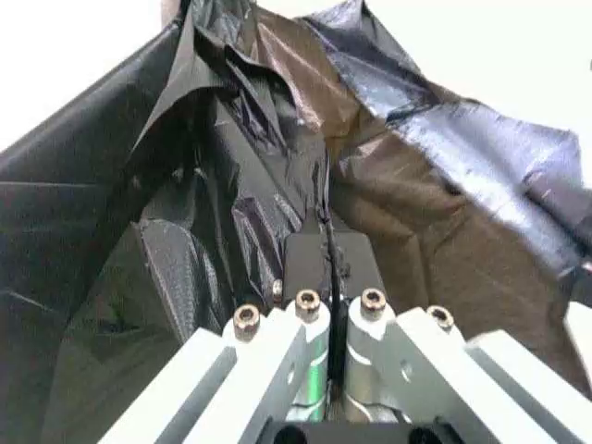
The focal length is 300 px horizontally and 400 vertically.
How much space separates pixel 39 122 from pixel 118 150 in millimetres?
53

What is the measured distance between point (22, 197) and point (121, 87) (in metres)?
0.091

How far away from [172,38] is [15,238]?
165 millimetres

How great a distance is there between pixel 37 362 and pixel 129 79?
0.593ft

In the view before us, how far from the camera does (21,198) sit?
0.690 ft

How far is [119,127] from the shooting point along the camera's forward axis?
0.246 meters

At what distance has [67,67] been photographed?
230 mm

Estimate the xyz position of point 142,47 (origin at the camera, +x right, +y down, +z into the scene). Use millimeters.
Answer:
(-129, -114, 256)

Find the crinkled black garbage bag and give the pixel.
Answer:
[241,203]

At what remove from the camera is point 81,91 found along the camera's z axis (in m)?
0.240

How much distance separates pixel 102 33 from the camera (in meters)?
0.240

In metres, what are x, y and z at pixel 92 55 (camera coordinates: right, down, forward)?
(-0.162, -0.101, 0.239)

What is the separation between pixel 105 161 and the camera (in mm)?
245

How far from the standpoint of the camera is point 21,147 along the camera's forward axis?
0.687ft

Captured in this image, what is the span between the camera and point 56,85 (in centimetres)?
22.7
